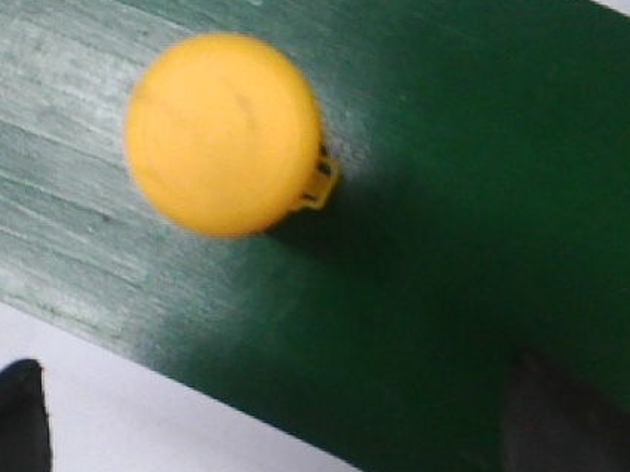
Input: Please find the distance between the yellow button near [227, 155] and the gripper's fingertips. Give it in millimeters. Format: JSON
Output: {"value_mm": 43}
